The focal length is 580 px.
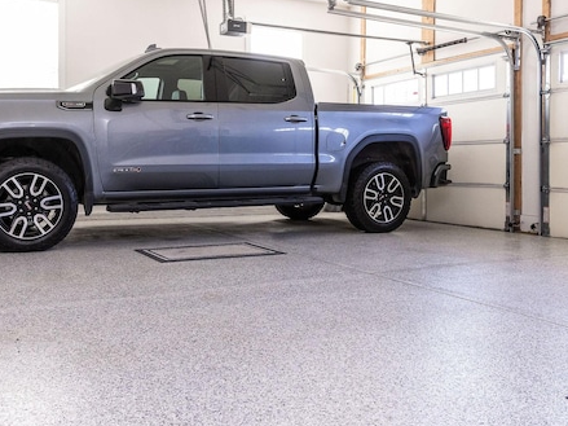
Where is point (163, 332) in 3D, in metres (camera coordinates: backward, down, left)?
(-2.40, 0.50, 0.51)

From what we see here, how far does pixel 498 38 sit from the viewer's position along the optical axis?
6.56 m

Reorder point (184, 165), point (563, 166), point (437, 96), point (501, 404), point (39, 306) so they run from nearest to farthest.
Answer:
point (501, 404) < point (39, 306) < point (184, 165) < point (563, 166) < point (437, 96)

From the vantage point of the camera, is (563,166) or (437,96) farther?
(437,96)

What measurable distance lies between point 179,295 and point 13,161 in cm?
208

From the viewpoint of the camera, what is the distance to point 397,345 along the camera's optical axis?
234 cm

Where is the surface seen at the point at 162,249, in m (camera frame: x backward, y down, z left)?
(-4.64, 0.29, 0.99)

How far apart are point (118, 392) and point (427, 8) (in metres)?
7.31

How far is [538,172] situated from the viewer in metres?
6.48

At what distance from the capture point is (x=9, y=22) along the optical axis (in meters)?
6.85

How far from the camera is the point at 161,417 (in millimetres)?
1601

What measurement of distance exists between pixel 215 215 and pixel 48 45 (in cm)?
306

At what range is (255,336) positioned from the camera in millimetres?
2397

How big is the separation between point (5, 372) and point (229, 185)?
10.9ft

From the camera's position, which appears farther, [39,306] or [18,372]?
[39,306]

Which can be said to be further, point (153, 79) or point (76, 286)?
point (153, 79)

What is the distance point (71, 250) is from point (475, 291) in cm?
300

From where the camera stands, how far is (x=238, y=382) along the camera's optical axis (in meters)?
1.88

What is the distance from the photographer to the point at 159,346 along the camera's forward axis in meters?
2.22

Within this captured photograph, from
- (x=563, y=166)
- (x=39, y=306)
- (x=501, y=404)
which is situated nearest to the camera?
(x=501, y=404)

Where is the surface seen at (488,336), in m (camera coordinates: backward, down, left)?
(-2.51, 0.51, -0.85)

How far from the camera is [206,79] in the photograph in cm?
500

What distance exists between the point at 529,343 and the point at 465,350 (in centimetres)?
31
